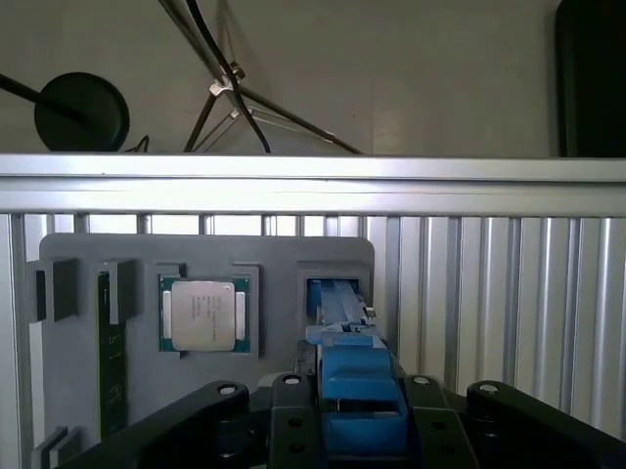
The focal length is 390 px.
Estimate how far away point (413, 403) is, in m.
0.10
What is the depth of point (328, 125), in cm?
108.5
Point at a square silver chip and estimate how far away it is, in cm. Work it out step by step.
Position in the image: (202, 303)
Edges: (203, 280), (203, 351)
Apparent span = 351 - 280 = 71 px
Actual span: about 4.2 cm
Depth = focal length * actual span / apparent span = 390 * 4.2 / 71 = 23.1 cm
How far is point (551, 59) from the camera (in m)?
1.11
